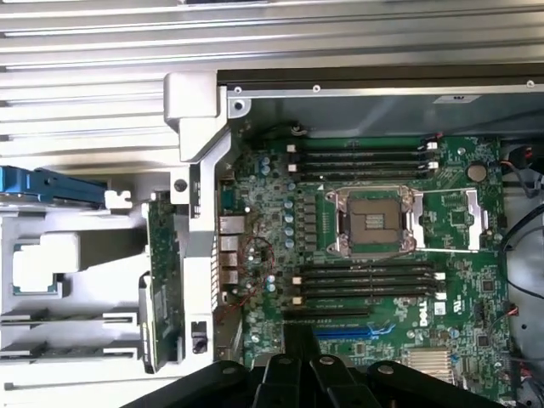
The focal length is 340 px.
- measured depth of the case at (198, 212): 9 inches.
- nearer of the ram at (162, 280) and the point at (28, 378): The ram at (162, 280).
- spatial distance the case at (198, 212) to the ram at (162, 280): 5 inches.
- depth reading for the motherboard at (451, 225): 14 inches.
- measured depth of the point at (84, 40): 15 inches.
